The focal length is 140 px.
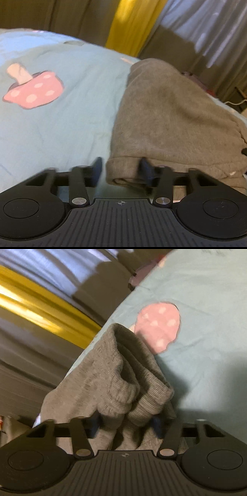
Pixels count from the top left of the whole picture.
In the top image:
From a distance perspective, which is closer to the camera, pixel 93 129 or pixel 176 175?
pixel 176 175

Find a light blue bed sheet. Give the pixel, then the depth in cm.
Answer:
(44, 133), 16.8 cm

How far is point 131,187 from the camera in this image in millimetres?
169

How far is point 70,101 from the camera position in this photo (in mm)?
214

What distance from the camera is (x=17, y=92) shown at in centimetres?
18.5

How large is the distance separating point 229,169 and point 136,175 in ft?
0.573

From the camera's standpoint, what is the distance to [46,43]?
310 millimetres

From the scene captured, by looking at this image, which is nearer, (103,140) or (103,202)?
(103,202)

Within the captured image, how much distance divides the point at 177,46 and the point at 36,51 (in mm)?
1067

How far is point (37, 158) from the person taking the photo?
5.70 inches

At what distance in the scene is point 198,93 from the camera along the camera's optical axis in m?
0.239

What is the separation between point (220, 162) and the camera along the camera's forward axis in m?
0.176

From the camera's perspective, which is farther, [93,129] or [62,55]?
[62,55]

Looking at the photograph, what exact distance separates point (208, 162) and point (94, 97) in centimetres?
21.2

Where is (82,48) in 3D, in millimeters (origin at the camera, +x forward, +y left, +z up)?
(354, 116, 212)

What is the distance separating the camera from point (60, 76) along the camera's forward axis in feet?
0.786

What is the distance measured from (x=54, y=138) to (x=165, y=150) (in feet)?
0.463

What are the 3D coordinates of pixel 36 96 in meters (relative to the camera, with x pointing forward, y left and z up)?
(0.195, 0.138, 0.044)
